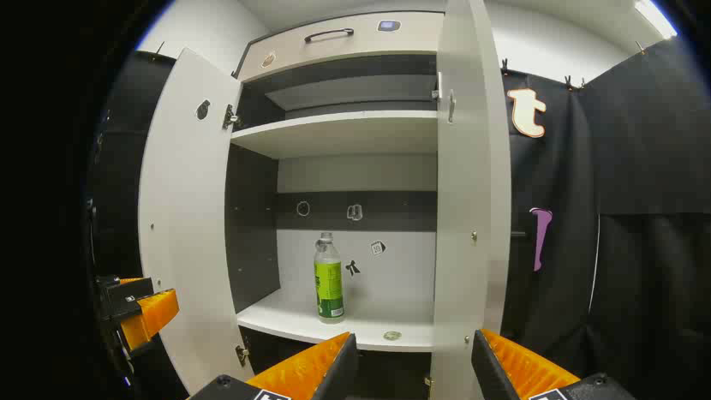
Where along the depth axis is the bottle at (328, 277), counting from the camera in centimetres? 52
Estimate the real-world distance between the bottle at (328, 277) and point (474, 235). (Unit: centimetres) 39
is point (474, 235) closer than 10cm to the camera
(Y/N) N
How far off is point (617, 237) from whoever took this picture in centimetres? 56
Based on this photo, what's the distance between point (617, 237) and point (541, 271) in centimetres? 37
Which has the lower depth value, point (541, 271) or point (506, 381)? point (506, 381)
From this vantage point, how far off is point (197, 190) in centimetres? 42
